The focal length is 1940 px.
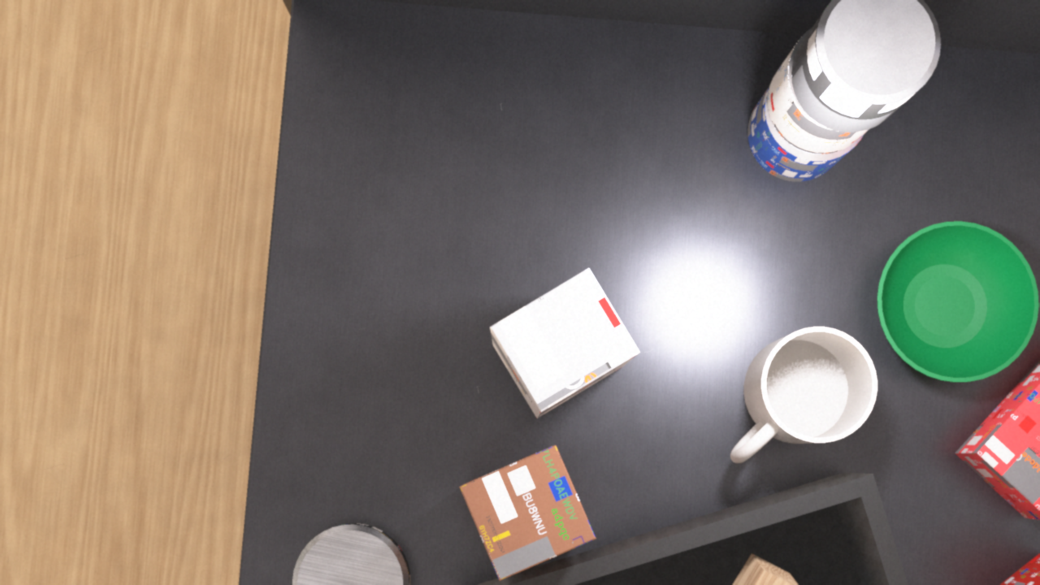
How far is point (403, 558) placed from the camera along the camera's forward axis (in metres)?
1.414

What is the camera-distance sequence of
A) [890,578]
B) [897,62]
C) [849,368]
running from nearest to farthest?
[897,62]
[890,578]
[849,368]

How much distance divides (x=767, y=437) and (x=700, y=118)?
0.861 ft

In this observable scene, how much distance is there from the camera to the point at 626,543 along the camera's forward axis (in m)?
1.388

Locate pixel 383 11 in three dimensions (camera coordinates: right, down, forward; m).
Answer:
(-0.105, -0.215, 1.480)

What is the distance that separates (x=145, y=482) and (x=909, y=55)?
143.3 centimetres

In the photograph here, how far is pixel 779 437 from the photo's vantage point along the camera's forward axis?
1.423 metres

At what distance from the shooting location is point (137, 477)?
234.8 centimetres

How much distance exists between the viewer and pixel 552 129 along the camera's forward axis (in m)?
1.473

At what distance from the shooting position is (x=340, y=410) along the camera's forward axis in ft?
4.770

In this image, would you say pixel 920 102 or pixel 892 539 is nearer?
pixel 892 539

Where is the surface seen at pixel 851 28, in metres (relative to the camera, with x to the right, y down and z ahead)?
(0.196, -0.156, 1.145)

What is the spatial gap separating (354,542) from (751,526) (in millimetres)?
292

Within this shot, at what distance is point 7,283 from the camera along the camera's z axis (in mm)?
2367

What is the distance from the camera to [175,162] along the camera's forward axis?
2.381m

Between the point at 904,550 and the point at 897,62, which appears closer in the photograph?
the point at 897,62

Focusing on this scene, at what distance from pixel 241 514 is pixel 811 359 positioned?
3.516 ft
